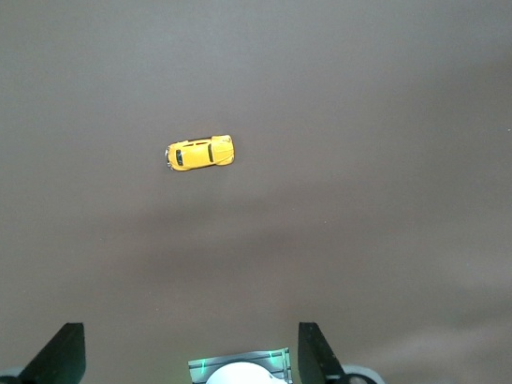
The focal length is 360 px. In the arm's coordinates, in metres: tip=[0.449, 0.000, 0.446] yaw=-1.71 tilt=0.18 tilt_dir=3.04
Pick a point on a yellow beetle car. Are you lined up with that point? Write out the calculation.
Yellow beetle car: at (197, 154)
Where the gripper would land: (206, 159)
Offset right in the image ≈ -0.014 m
Offset up in the image ≈ 0.009 m
Image right, in the arm's axes = (cos(yaw), sin(yaw)) = (cos(-1.71), sin(-1.71)) = (-0.139, -0.990)
Image up, in the arm's axes = (-sin(yaw), cos(yaw)) = (0.990, -0.139)
Move = offset right × image right + offset up × image up = -0.014 × (-0.139, -0.990) + 0.009 × (0.990, -0.139) = (0.011, 0.013) m
Goal = tip + move = (0.449, 0.000) + (0.011, 0.013) = (0.460, 0.013) m
Length of the move = √(0.011² + 0.013²) = 0.017 m
Lined up (within 0.02 m)? 0.017 < 0.02, so yes
